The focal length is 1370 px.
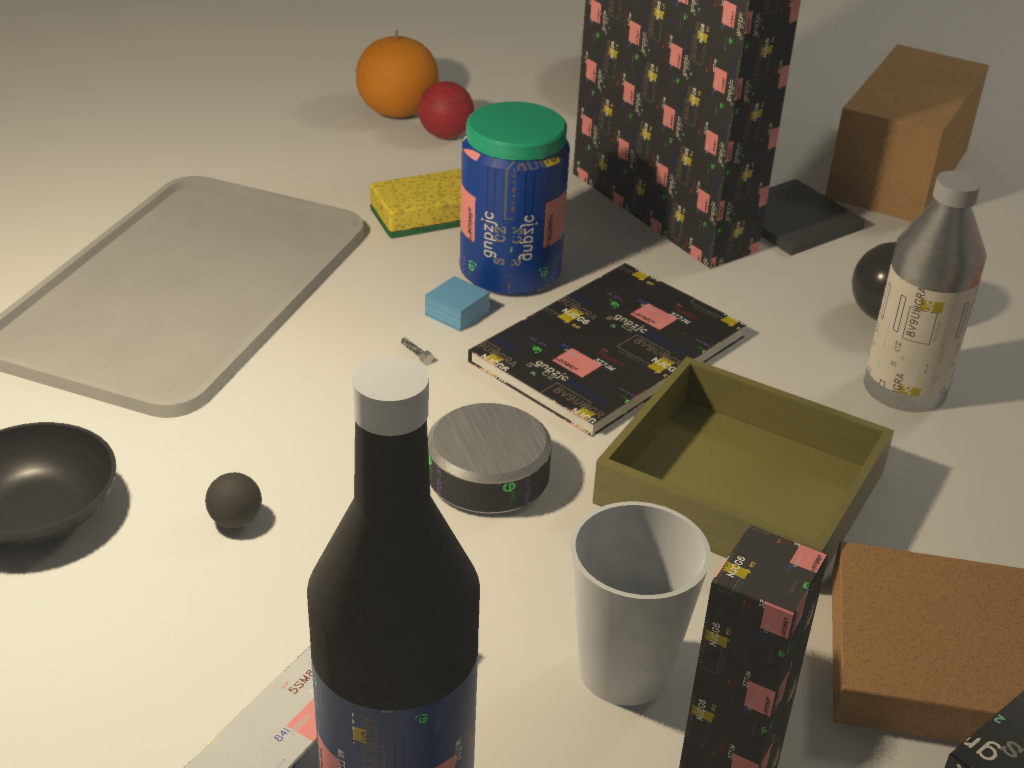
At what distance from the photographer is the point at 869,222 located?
1.262 m

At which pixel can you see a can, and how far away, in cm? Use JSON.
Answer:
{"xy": [489, 458], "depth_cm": 91.4}

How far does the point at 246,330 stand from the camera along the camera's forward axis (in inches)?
42.46

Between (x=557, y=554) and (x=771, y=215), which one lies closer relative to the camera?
(x=557, y=554)

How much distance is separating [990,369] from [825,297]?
149 mm

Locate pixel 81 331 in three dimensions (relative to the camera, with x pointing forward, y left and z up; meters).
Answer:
(1.069, 0.335, 0.041)

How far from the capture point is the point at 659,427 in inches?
39.09

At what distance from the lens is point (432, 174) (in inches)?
49.08

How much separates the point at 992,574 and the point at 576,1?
1.031 metres

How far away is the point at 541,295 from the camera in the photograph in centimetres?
114.1

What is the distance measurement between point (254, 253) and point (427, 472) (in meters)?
0.656

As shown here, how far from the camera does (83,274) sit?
1.134 m

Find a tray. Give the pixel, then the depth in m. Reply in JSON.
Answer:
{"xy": [175, 295], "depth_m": 1.114}

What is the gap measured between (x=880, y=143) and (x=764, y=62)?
20.7 cm

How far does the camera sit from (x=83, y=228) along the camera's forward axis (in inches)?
47.20

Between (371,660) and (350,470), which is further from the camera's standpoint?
(350,470)

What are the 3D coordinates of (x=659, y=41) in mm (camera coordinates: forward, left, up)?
(1145, -123, 286)

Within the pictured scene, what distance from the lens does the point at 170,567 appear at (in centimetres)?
87.0
